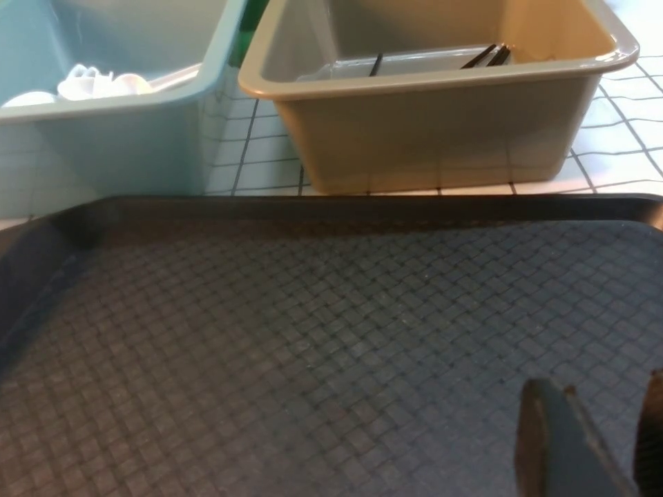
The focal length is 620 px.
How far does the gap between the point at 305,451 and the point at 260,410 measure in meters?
0.032

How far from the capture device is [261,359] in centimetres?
30.4

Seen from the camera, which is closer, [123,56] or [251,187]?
[251,187]

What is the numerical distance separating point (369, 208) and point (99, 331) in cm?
16.5

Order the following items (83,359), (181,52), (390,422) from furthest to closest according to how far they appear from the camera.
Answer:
(181,52) > (83,359) > (390,422)

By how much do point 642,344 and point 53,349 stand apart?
0.288 metres

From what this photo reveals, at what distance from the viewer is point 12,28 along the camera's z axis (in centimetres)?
56.1

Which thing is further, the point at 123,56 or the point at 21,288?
the point at 123,56

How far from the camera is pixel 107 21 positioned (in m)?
0.601

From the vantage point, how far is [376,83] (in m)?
0.341

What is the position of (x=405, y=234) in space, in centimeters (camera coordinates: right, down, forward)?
(4.3, -0.8, 36.3)

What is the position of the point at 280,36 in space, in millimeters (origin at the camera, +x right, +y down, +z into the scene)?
(-34, -143, 431)

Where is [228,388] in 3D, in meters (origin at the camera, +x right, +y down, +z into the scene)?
(-0.047, 0.065, 0.294)

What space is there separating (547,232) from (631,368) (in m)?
0.101

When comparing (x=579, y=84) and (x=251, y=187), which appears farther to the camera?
(x=251, y=187)

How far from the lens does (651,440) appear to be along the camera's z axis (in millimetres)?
101

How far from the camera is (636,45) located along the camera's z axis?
33.3 cm

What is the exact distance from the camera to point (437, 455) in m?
0.247

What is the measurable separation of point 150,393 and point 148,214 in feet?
0.489

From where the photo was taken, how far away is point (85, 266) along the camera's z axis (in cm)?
38.4

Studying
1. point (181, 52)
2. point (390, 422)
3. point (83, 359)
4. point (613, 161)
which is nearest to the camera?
point (390, 422)

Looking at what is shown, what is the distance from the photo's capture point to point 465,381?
27.3 centimetres

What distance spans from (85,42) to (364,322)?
45.4 cm
